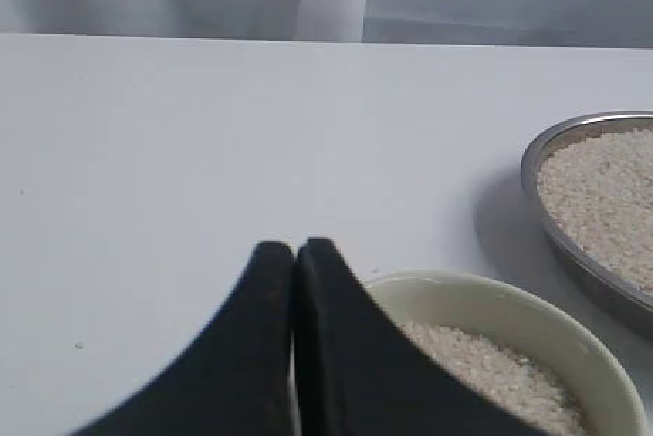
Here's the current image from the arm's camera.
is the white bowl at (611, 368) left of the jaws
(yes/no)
No
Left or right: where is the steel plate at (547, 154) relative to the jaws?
Right, as far as I can tell.
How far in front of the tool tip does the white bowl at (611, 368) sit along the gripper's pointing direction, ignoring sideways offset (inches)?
About 5.1 in, forward only.
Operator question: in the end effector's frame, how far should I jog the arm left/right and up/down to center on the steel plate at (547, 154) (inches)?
You'd move 6.4 in to the right and 3.8 in down.
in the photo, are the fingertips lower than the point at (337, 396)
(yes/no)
No.
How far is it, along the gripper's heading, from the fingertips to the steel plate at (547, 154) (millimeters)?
Still 309 mm.
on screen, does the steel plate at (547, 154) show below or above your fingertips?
In the picture, the steel plate at (547, 154) is above the fingertips.
